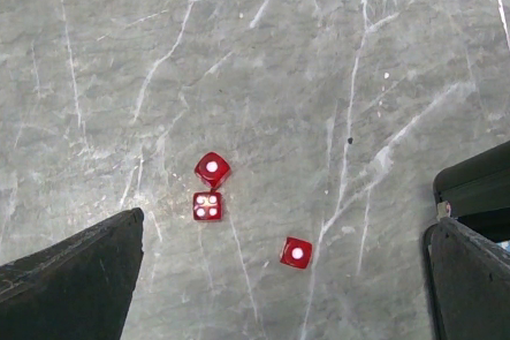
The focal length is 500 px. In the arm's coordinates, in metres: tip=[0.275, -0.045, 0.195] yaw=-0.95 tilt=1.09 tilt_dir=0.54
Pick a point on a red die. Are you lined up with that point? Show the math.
Red die: at (295, 257)
Going straight down, the gripper lands at: (254, 245)
Error right in the image ≈ 0.026 m
Error up in the image ≈ -0.007 m
Image right, in the arm's axes = (cos(yaw), sin(yaw)) = (cos(-0.95), sin(-0.95)) = (0.582, -0.813)
Image up, in the arm's axes = (-sin(yaw), cos(yaw)) = (0.813, 0.582)
Move = error right · image right + error up · image up = 0.026 · (0.582, -0.813) + (-0.007) · (0.813, 0.582) = (0.009, -0.025) m
Target = tip + move = (0.275, -0.045) + (0.009, -0.025) = (0.284, -0.070) m
Distance to move = √(0.009² + (-0.025)²) = 0.027 m
Lined up (within 0.02 m)? 0.027 ≥ 0.02, so no
